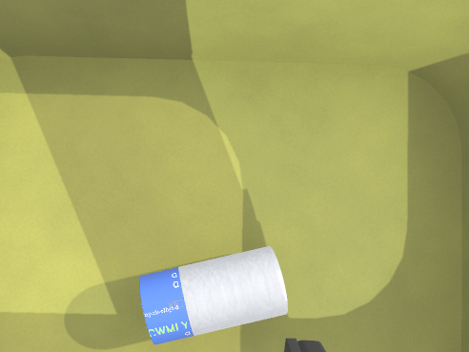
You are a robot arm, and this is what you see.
[INFO] TCP lateral offset to the bin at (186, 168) (millimetres): right: 9
[INFO] fingers to the point at (404, 120) forward along the gripper's axis (millimetres): 106
[INFO] the bin forward distance from tips along the tool axis (millimetres): 99
